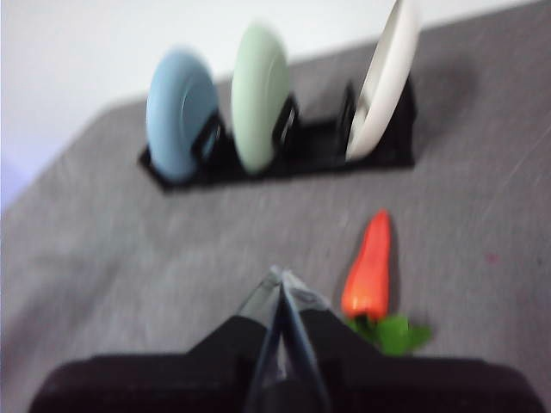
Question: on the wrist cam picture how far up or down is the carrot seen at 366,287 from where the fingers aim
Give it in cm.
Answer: Down 12.2cm

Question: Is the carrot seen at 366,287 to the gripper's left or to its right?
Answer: Right

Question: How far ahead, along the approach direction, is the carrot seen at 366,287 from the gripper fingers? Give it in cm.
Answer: Around 18.2cm

